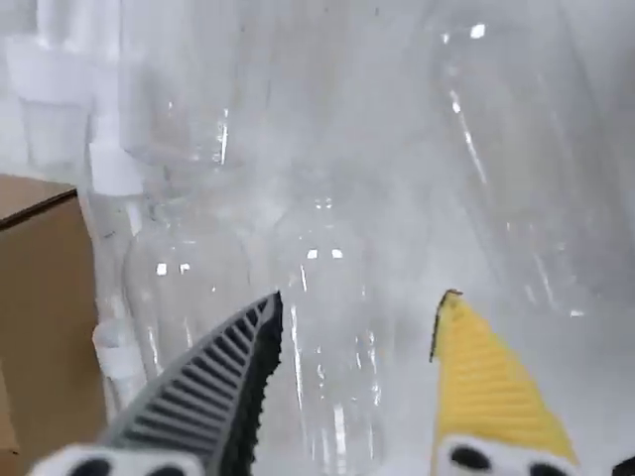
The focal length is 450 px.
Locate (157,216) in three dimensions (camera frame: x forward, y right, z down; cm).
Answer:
(18.5, -6.7, -0.9)

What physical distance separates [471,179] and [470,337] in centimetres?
7.5

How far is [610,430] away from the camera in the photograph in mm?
192

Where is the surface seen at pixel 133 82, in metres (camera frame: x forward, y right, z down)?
(0.168, -0.069, -0.058)

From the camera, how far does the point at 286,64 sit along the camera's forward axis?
159mm

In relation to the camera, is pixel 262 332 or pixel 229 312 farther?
pixel 229 312

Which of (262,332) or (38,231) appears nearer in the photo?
(262,332)

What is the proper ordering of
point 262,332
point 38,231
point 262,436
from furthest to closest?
point 262,436, point 38,231, point 262,332

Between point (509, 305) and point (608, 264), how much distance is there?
0.125 feet

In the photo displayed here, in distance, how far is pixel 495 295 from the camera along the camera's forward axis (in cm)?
17.7

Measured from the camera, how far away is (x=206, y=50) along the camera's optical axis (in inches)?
6.35

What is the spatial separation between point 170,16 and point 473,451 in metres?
0.162

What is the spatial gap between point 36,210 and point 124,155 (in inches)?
1.46

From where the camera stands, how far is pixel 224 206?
0.592 ft

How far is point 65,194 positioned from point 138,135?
3.8 cm

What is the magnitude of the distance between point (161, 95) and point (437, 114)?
101mm

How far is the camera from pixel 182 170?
0.579 feet

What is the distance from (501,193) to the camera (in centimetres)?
16.4

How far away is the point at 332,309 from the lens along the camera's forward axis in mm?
190

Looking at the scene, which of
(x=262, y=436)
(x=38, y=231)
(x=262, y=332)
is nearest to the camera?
(x=262, y=332)

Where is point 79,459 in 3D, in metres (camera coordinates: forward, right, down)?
(0.077, -0.041, 0.038)

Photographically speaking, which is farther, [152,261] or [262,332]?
[152,261]

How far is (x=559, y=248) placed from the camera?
6.62 inches
